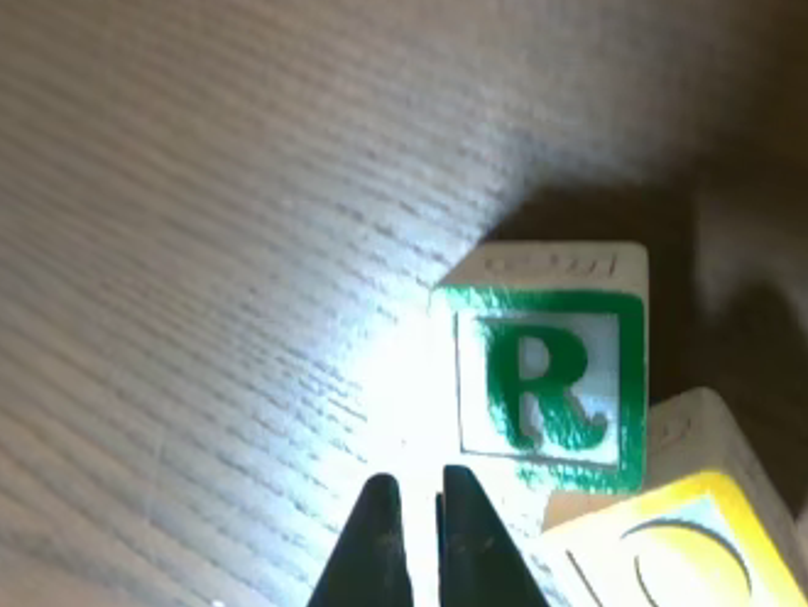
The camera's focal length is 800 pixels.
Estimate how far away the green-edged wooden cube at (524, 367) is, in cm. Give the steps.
True span ≈ 2.8 cm
Edges: (441, 367), (645, 367)
Span in pixels = 645 - 441 = 204 px
Depth = focal length · true span / span in pixels = 800 · 2.8 / 204 = 11.0 cm
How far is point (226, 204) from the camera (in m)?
0.154
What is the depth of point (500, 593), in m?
0.065
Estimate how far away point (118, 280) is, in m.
0.166
